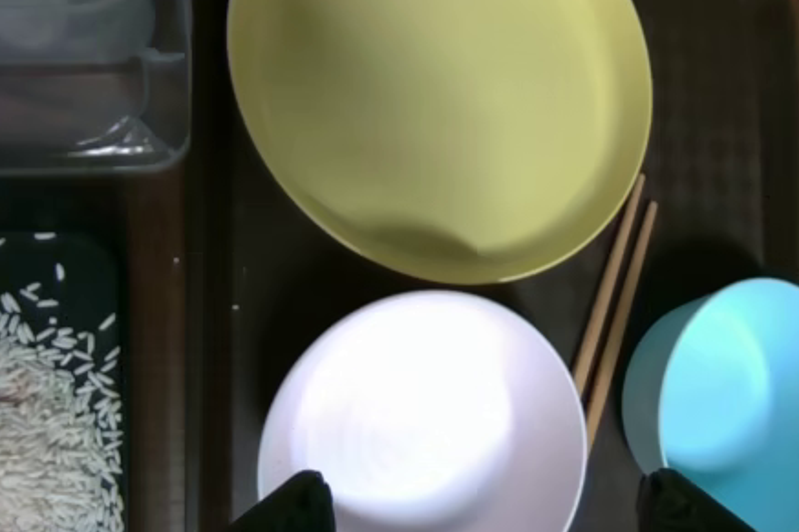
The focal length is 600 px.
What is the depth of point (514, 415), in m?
0.253
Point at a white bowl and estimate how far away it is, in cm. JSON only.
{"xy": [426, 408], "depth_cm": 25.1}
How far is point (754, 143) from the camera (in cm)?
32.9
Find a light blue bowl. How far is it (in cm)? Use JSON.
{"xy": [743, 379], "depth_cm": 31.5}
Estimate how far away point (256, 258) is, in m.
0.233
